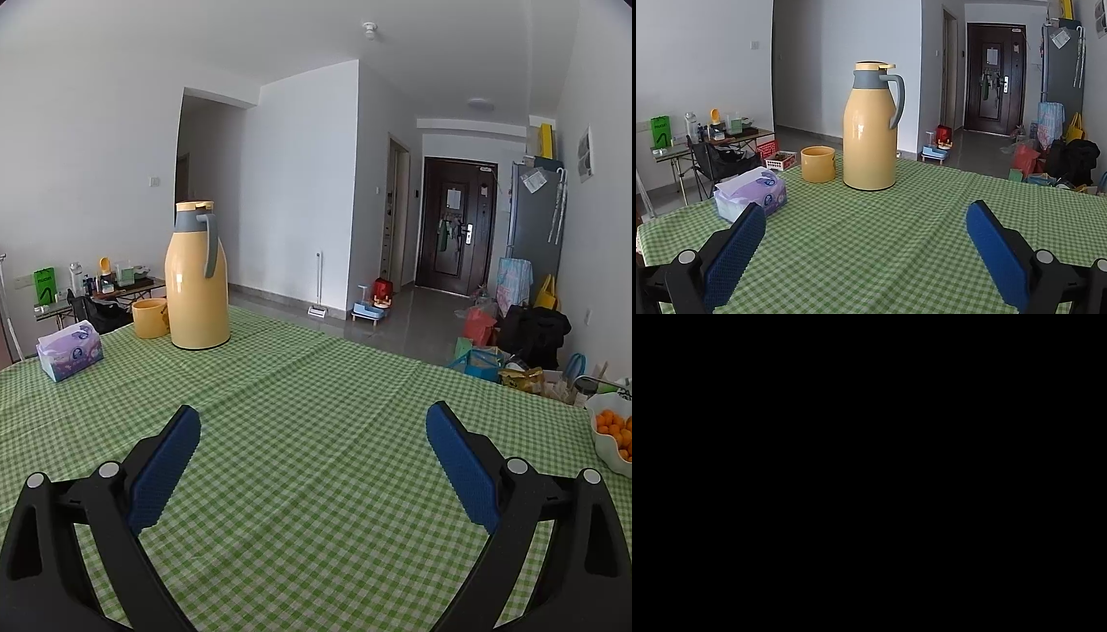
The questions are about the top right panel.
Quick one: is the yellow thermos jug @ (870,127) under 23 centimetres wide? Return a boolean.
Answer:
true
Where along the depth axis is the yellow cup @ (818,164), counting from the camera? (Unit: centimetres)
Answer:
63.0 centimetres
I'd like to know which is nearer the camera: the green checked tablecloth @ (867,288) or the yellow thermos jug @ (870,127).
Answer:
the green checked tablecloth
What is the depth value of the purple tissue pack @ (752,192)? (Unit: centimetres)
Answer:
44.7 centimetres
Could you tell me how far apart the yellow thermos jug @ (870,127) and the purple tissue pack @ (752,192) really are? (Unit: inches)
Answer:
11.5 inches
